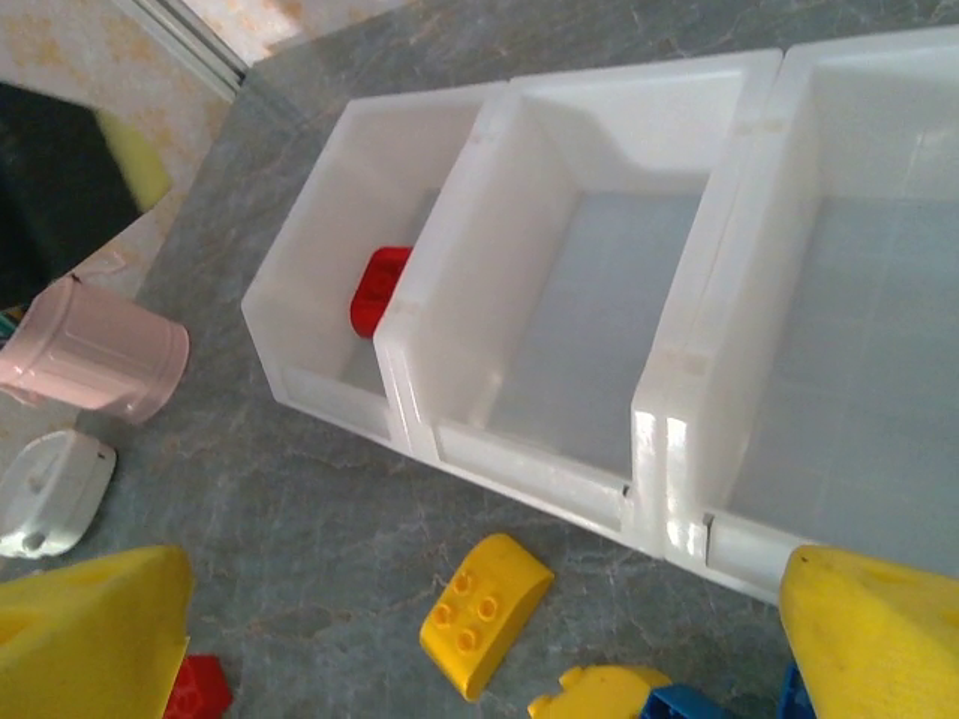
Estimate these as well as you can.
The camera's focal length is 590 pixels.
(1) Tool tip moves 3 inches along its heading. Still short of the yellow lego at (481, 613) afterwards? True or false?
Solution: true
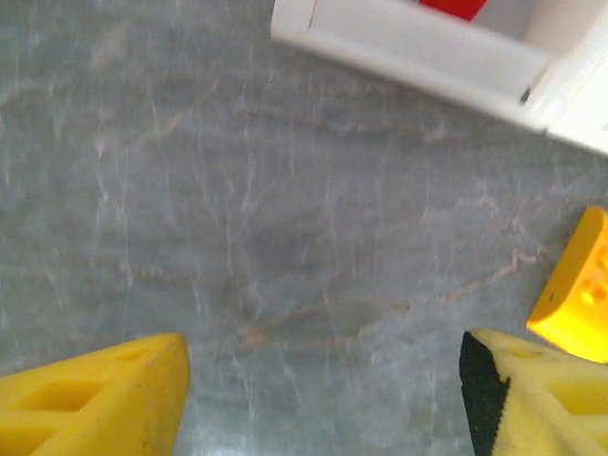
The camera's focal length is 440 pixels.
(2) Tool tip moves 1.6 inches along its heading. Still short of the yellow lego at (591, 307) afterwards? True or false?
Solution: true
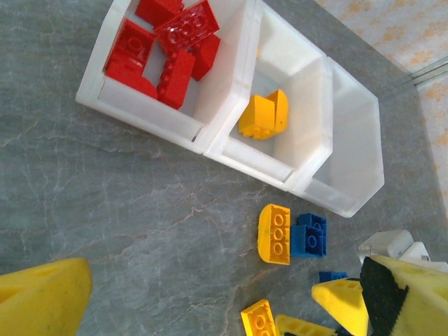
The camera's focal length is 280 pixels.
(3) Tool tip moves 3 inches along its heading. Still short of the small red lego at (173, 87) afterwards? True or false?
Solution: true
